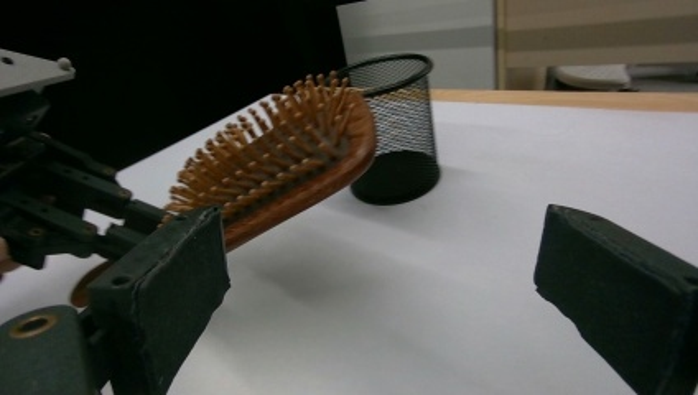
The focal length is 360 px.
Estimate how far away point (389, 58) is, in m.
0.301
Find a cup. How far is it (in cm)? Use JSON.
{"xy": [394, 130], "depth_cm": 26.0}
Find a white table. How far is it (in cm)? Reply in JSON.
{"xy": [511, 247], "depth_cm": 22.5}
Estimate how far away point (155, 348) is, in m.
0.064
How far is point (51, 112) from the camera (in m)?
1.091
